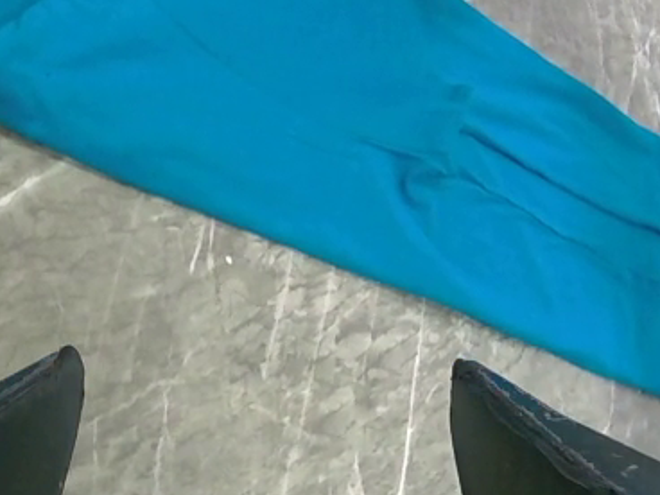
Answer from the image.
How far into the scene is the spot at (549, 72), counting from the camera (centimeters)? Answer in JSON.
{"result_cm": 56.4}

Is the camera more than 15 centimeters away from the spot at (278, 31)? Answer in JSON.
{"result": true}

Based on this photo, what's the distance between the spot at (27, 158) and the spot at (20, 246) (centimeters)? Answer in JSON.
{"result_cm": 3.7}

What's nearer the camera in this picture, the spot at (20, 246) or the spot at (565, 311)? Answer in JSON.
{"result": "spot at (20, 246)"}

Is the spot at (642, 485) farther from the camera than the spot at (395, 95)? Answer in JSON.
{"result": false}

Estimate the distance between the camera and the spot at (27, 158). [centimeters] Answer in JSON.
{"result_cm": 28.1}

